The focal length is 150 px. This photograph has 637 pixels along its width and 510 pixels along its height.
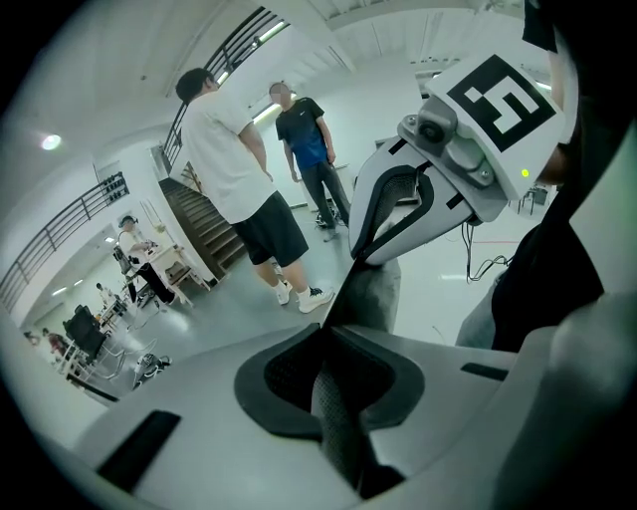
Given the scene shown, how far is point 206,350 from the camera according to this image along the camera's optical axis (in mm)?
974

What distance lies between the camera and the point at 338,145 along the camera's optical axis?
8.543 ft

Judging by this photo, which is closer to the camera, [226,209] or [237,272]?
[226,209]

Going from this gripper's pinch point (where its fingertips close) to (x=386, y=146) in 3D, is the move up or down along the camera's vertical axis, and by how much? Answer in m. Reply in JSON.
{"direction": "up", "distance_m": 0.140}

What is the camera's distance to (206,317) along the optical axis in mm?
1332

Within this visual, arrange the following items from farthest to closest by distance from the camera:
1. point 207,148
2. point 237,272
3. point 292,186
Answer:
point 292,186 → point 237,272 → point 207,148

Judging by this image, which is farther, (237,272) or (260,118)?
(260,118)

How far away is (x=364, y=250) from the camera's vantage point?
0.399ft

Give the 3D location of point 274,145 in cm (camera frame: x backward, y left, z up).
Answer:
(-297.9, 105.7, 243.8)

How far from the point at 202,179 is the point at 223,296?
143.6 cm

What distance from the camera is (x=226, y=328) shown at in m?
1.144

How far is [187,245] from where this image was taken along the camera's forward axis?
1613mm

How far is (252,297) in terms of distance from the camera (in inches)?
55.53

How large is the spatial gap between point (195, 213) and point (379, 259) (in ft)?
12.599

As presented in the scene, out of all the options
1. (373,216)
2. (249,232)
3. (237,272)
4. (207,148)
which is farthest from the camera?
(237,272)

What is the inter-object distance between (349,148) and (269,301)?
2944 millimetres

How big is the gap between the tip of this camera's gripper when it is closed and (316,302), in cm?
102.0

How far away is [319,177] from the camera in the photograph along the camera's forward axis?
5.036 ft

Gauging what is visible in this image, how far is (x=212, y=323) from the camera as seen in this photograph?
1239mm

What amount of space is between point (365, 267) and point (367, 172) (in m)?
0.080

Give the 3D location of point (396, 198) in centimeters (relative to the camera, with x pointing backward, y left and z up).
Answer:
(-13.8, -7.7, 5.3)

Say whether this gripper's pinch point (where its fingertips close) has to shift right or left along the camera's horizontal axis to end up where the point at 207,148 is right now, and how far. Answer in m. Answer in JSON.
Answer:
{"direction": "left", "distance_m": 0.518}

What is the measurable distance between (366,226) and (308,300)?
39.75 inches

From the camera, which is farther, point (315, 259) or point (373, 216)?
point (315, 259)

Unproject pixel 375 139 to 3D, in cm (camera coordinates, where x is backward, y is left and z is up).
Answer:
(-227.8, -100.9, 203.0)

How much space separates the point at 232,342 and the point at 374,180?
55.42 inches

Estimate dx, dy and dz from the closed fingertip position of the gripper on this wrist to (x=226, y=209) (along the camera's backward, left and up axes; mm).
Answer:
(-561, 477, 264)
